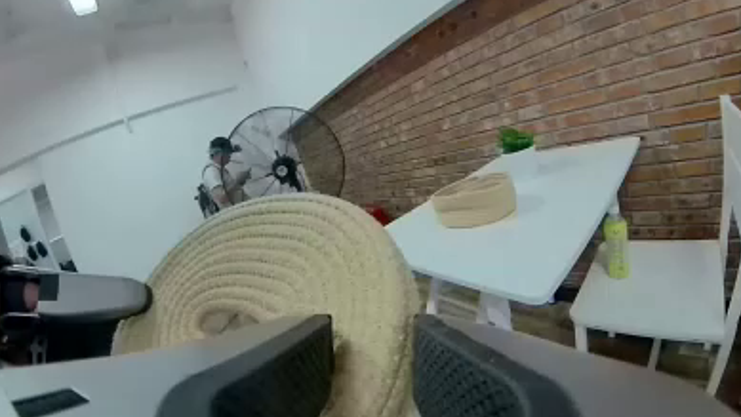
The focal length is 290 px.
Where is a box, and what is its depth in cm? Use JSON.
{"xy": [473, 200], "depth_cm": 64.4}
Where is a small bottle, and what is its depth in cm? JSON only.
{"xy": [616, 244], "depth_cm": 62.6}
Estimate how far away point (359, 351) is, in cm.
10.7
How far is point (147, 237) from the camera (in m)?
2.419
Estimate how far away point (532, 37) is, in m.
0.920
